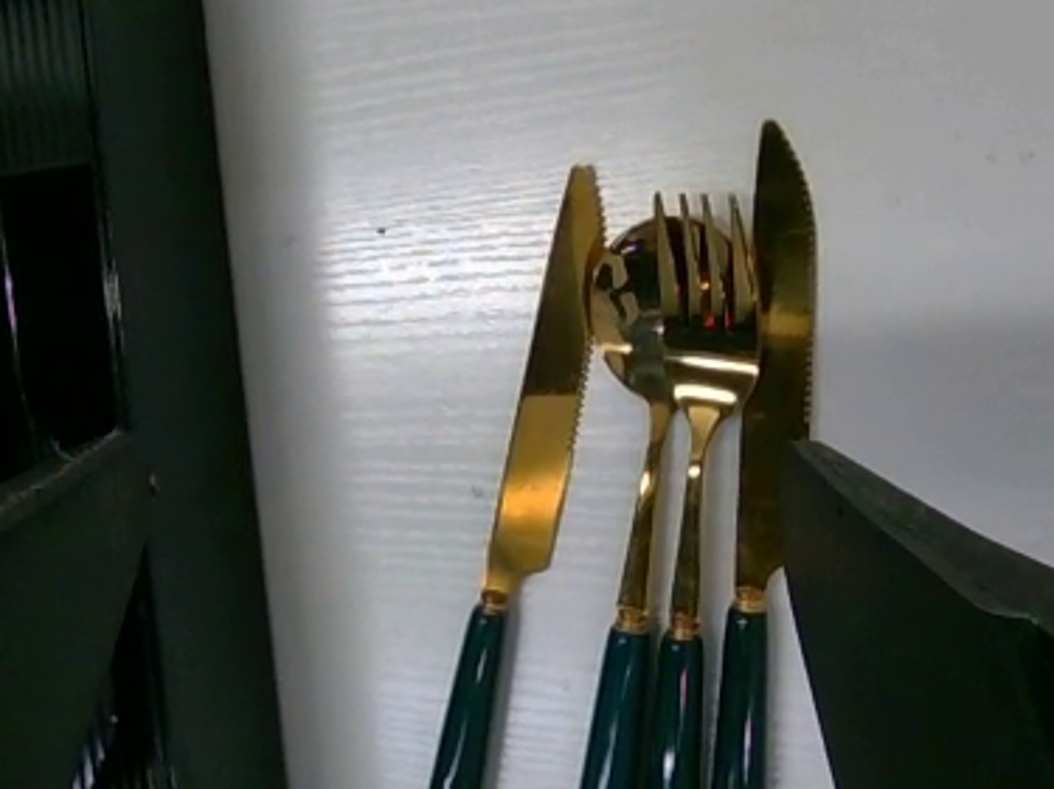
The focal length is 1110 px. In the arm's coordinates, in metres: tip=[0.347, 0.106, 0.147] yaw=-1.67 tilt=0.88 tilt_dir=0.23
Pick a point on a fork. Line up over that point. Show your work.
Fork: at (709, 315)
Spot straight below the gripper: (661, 376)
Gap right in the image ≈ 0.012 m
Gap up in the image ≈ 0.015 m
Image right, in the arm's axes = (cos(yaw), sin(yaw)) = (cos(-1.67), sin(-1.67)) = (-0.099, -0.995)
Image up, in the arm's axes = (-sin(yaw), cos(yaw)) = (0.995, -0.099)
Move = gap right × image right + gap up × image up = 0.012 × (-0.099, -0.995) + 0.015 × (0.995, -0.099) = (0.014, -0.013) m
Target = tip + move = (0.347, 0.106) + (0.014, -0.013) = (0.361, 0.093) m
Length of the move = √(0.014² + (-0.013)²) = 0.019 m
Lined up to begin with (within 0.02 m)? 0.019 < 0.02, so yes
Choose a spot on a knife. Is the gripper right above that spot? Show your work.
Knife: at (535, 484)
Spot straight below the gripper: (661, 376)
Gap right in the image ≈ -0.035 m
Gap up in the image ≈ -0.030 m
Image right, in the arm's axes = (cos(yaw), sin(yaw)) = (cos(-1.67), sin(-1.67)) = (-0.099, -0.995)
Image up, in the arm's axes = (-sin(yaw), cos(yaw)) = (0.995, -0.099)
Move = gap right × image right + gap up × image up = -0.035 × (-0.099, -0.995) + (-0.030) × (0.995, -0.099) = (-0.026, 0.038) m
Target = tip + move = (0.347, 0.106) + (-0.026, 0.038) = (0.321, 0.144) m
Length of the move = √((-0.026)² + 0.038²) = 0.046 m
Lined up (within 0.02 m)? 0.046 ≥ 0.02, so no
